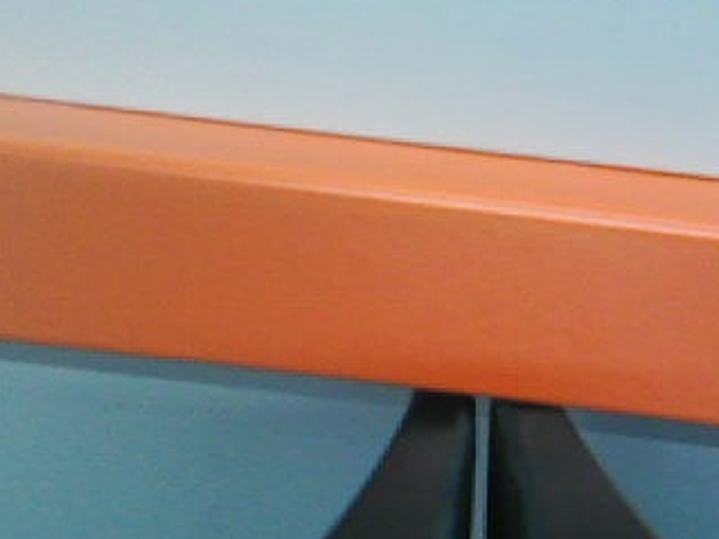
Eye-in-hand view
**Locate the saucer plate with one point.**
no saucer plate visible

